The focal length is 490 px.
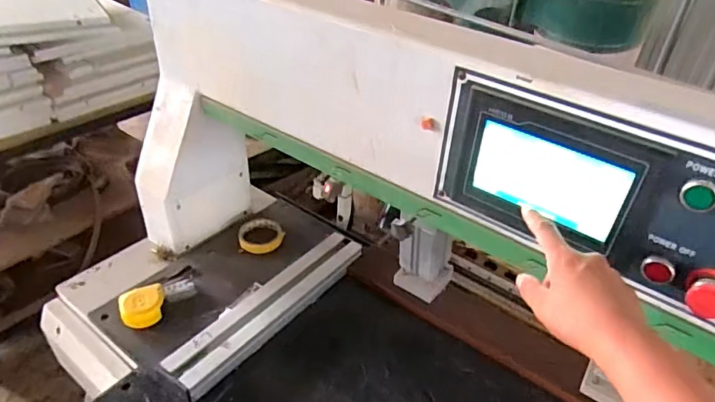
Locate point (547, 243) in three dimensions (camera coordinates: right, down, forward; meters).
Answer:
(0.173, 0.039, 0.441)

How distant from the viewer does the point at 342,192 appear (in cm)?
102.2

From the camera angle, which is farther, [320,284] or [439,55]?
[320,284]

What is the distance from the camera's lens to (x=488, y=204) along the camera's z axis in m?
0.568

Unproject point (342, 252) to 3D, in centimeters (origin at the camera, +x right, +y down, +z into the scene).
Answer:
(-2.9, 10.0, 94.4)

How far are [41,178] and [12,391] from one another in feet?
2.385

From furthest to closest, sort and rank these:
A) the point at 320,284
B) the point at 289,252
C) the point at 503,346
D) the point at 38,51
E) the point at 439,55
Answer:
1. the point at 38,51
2. the point at 289,252
3. the point at 320,284
4. the point at 503,346
5. the point at 439,55

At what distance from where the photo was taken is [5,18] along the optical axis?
1.318 metres

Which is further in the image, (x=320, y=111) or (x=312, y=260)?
(x=312, y=260)

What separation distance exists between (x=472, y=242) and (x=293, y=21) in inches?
14.38

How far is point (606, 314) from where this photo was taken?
0.371 meters

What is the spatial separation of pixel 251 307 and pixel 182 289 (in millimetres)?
140

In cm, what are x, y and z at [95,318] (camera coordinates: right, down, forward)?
(-43.3, 19.5, 83.3)

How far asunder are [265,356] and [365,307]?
0.188 meters

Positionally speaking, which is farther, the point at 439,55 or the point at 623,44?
the point at 623,44

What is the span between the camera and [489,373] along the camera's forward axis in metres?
0.772

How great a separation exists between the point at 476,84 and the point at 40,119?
140.2cm

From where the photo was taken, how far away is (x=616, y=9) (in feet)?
5.822

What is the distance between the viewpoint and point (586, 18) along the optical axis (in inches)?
72.23

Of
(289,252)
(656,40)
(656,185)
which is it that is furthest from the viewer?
(656,40)

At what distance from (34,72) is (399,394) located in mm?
1340

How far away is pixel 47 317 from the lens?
0.892m

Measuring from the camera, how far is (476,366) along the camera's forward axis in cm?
77.9
